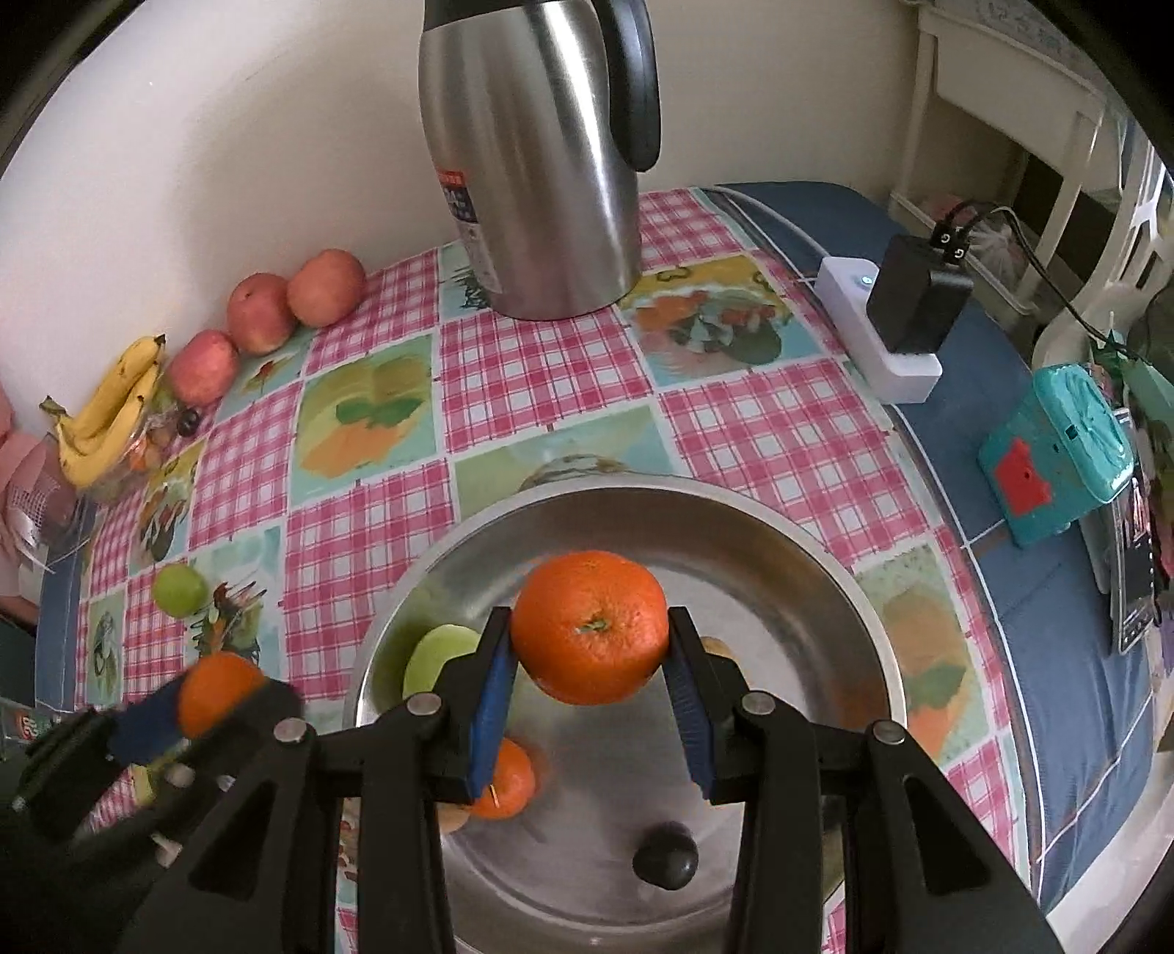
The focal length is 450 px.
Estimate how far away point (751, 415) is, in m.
0.23
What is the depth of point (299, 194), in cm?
26.5
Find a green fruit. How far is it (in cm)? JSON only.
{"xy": [442, 643], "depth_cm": 17.1}
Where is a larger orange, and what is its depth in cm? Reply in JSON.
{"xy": [588, 627], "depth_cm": 9.6}
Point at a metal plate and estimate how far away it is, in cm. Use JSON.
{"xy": [544, 879], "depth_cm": 14.8}
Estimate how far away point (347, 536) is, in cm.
23.5
